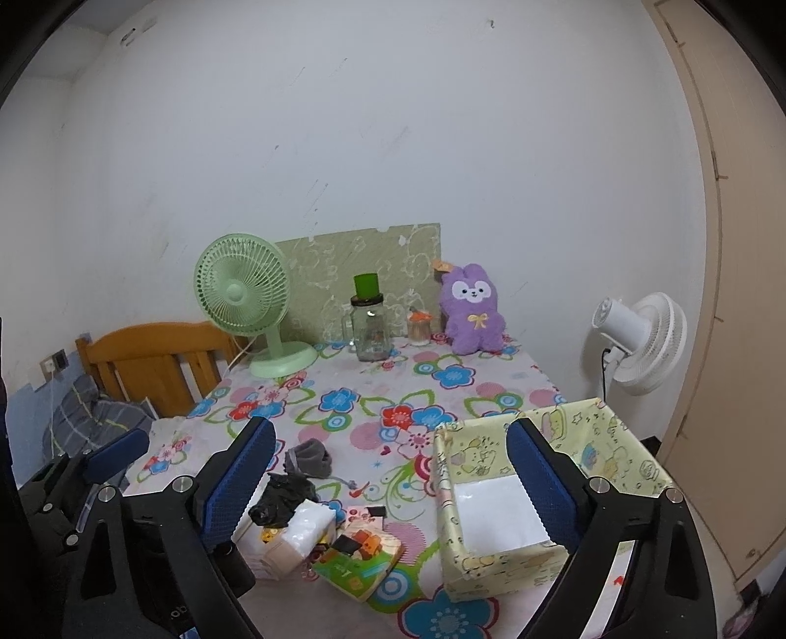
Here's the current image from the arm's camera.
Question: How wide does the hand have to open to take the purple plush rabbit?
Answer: ~12.0 centimetres

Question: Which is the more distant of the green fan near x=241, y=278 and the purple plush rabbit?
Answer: the purple plush rabbit

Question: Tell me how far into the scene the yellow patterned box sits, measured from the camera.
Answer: ~28.6 centimetres

